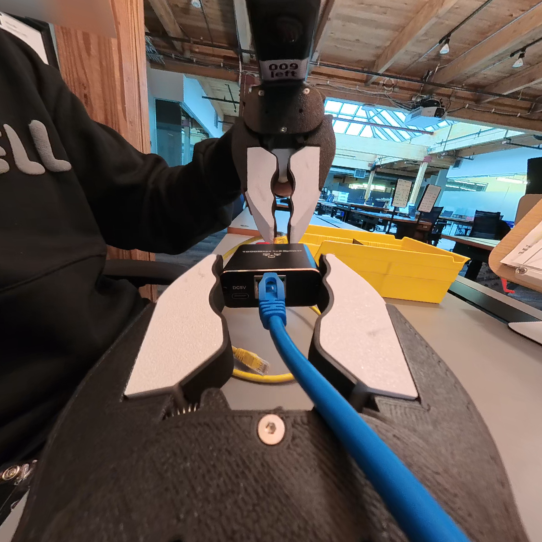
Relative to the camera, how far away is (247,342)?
270 millimetres

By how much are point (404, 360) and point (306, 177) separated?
6.66 inches

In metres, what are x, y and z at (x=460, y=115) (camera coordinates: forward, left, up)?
(4.900, -4.091, 3.355)

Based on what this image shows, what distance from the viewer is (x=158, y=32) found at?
394.1 centimetres

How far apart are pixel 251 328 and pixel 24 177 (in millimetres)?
289

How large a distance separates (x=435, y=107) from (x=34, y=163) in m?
6.00

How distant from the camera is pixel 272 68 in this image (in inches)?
7.34

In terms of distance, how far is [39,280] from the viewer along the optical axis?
0.686 ft

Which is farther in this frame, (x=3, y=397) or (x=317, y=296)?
(x=3, y=397)

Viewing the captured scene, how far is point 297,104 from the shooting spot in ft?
0.67

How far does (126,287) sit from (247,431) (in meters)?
0.39

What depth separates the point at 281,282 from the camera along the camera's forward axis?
0.351ft

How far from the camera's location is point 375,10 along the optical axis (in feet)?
10.53

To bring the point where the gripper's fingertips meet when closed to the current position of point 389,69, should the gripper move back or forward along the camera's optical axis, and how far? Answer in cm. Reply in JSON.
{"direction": "forward", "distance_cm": 431.5}

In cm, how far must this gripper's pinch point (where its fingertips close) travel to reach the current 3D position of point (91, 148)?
34.3

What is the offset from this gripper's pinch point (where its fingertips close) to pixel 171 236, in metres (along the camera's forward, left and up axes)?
(0.244, 0.170, 0.050)

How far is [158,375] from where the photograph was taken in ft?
0.21

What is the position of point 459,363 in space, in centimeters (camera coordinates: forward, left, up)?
(28.7, -23.7, -11.7)

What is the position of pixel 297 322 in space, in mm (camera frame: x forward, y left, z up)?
(327, -38, -74)

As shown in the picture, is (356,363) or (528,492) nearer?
(356,363)

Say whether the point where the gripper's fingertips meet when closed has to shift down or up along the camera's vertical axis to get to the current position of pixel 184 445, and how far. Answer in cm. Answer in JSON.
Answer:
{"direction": "down", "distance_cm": 4.4}

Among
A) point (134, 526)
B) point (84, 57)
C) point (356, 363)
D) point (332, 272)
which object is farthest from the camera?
point (84, 57)

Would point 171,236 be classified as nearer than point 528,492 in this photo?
No

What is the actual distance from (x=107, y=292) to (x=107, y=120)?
672 mm

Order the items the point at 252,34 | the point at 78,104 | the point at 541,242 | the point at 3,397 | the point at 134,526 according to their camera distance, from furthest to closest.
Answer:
the point at 541,242, the point at 78,104, the point at 3,397, the point at 252,34, the point at 134,526

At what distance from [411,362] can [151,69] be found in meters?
6.19

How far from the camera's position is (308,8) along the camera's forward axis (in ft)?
0.44
